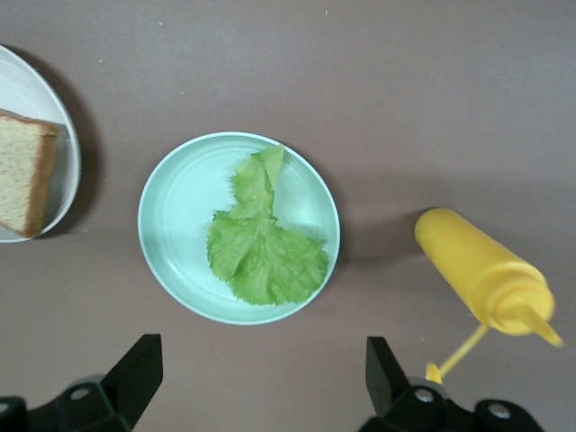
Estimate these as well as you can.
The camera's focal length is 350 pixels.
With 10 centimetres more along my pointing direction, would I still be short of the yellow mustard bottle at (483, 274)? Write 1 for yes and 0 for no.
0
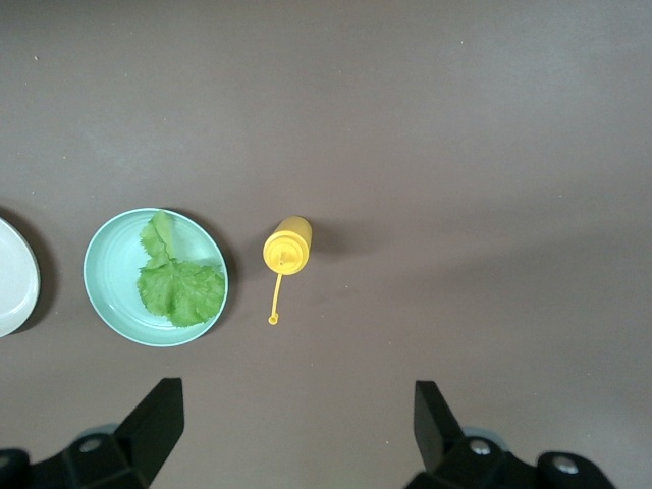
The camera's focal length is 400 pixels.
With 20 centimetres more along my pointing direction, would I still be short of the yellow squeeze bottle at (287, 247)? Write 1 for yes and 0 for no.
1
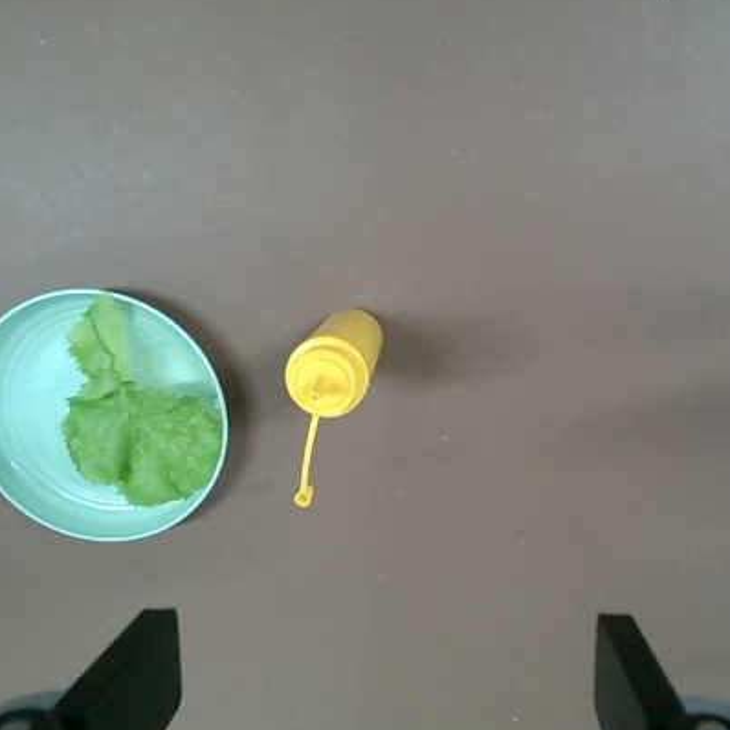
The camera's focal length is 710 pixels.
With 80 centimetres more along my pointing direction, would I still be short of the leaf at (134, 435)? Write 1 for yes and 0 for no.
0
